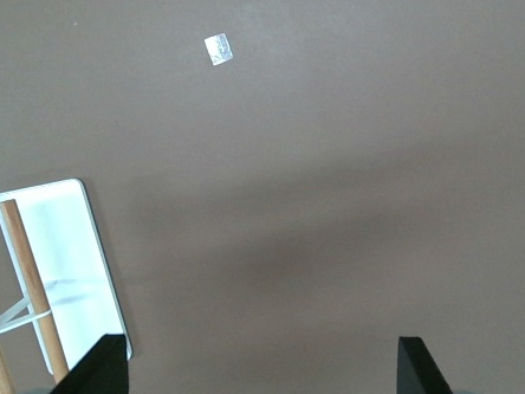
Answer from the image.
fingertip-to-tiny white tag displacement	left by 8 cm, then up by 17 cm, then forward by 36 cm
